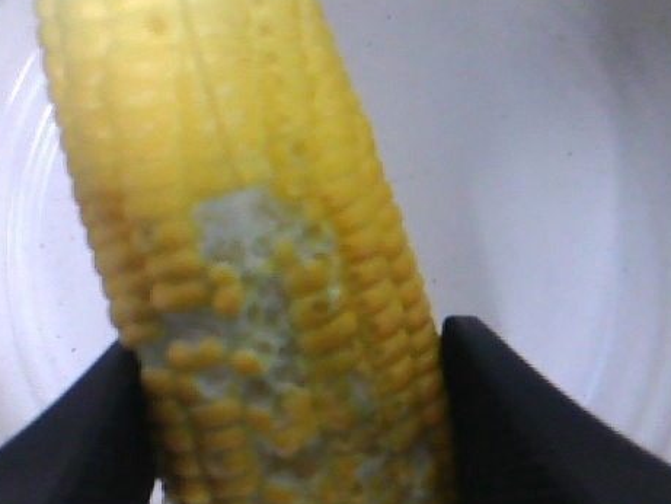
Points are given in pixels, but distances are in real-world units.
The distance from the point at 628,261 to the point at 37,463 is 4.8 inches.
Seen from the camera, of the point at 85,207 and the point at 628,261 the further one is the point at 628,261.
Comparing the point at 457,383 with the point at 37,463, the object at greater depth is the point at 457,383.
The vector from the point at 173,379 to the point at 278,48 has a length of 1.8 inches.
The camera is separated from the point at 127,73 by 3.5 inches.
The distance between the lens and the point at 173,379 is 3.8 inches.
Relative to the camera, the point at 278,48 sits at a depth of 3.6 inches.
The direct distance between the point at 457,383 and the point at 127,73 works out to 2.5 inches.
